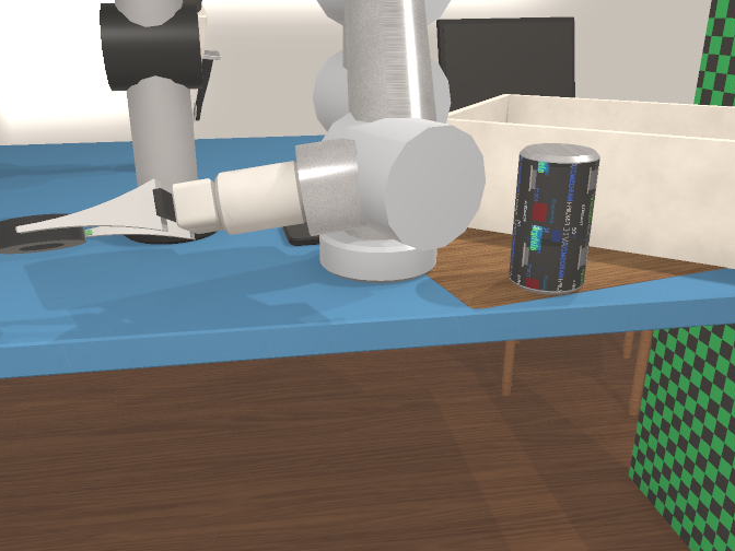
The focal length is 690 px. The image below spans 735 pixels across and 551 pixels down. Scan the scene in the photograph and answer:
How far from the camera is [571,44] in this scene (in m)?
1.39

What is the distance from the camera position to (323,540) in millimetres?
1601

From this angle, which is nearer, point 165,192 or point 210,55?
point 165,192

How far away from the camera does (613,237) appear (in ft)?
2.35

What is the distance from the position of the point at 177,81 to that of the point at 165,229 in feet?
0.97

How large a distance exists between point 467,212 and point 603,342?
2.24 m

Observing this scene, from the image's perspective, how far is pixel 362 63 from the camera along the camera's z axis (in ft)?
1.69

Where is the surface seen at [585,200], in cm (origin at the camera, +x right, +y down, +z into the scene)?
(18.1, -6.2, 57.8)

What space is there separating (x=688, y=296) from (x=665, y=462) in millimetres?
1228

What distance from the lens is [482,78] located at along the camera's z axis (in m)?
1.29

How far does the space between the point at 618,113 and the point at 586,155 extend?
0.39 metres

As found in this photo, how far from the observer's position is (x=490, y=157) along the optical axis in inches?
29.58

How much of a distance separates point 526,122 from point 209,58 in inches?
18.24

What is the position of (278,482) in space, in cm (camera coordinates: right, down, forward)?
(-23.4, 54.3, 179.3)

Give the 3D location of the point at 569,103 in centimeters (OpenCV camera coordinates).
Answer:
(27.2, -23.2, 93.5)

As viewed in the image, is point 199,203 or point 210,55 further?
point 210,55

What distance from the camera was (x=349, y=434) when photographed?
199.9 centimetres

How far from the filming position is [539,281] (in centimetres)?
60.2

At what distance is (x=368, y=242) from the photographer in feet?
2.07

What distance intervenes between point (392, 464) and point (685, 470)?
28.28 inches
